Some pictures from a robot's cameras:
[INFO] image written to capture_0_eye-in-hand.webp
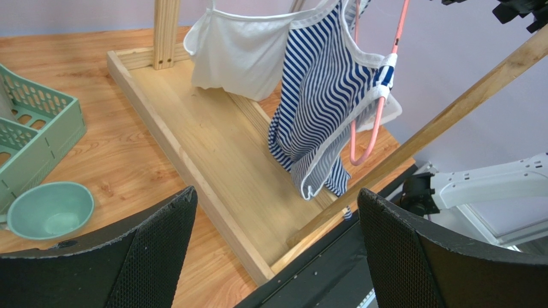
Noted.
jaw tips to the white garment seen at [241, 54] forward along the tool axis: 35 cm
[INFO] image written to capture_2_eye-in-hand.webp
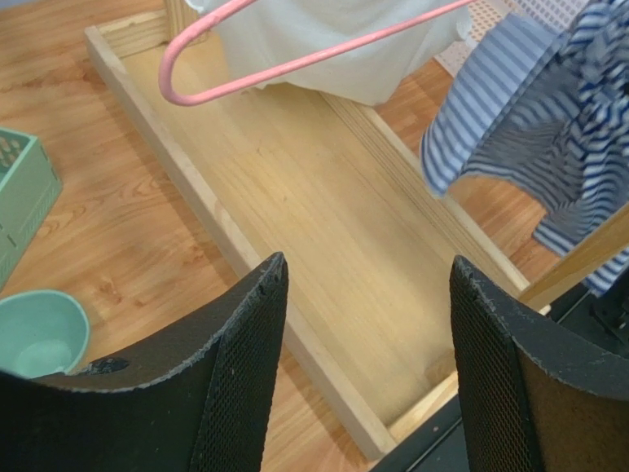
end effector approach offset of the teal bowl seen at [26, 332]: 12 cm
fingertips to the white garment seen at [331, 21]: 37 cm
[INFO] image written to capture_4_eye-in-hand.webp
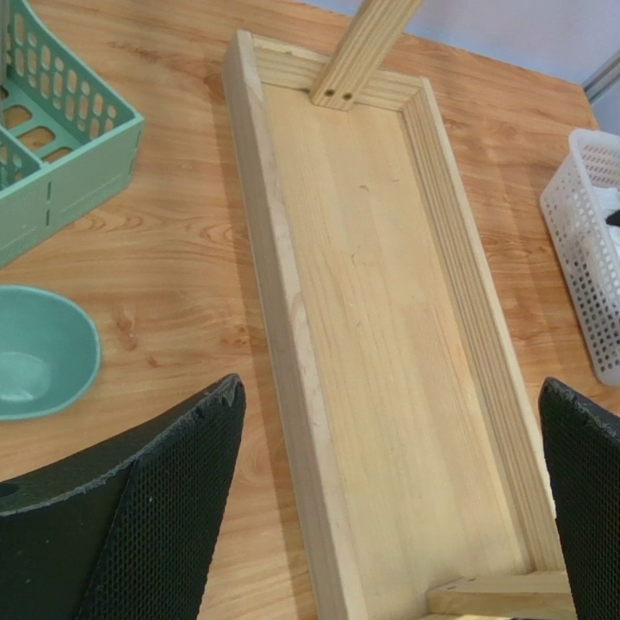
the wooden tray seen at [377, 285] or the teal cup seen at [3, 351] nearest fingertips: the teal cup
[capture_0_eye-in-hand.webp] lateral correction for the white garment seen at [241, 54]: left
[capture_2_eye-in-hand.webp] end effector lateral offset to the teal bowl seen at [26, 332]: left: 30 cm
